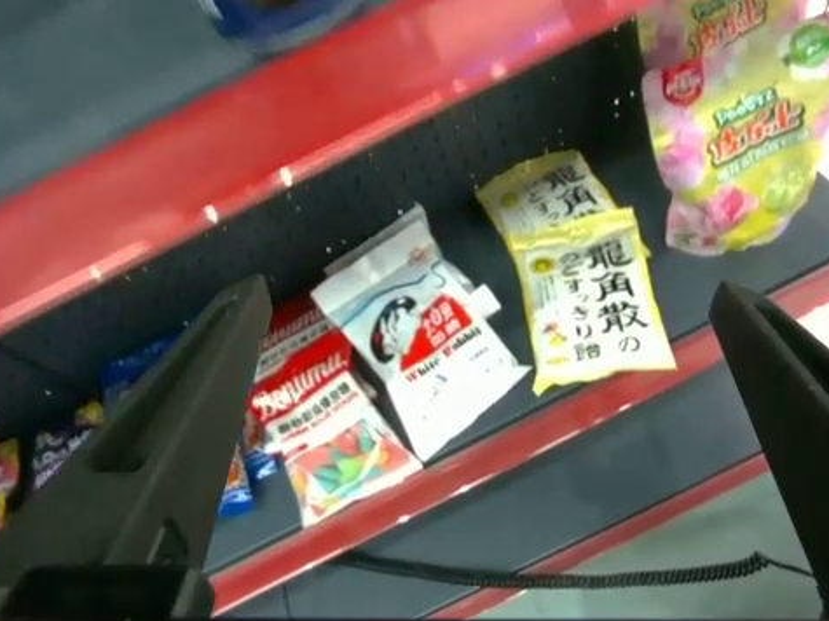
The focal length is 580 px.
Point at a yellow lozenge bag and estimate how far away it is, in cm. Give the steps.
Position in the image: (594, 306)
Opposite edges: (526, 311), (649, 288)
Size in the image = sqrt((649 - 526)**2 + (311 - 288)**2) = 125 px
Real size ~ 12.2 cm
Depth = focal length * real size / size in the image = 580 * 12.2 / 125 = 56.6 cm
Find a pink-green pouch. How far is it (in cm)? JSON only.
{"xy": [740, 114], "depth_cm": 48.5}
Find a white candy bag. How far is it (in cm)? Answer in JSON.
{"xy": [417, 341], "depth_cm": 58.0}
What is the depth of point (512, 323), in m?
0.602
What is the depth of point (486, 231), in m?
0.679
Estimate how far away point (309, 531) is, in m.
0.560
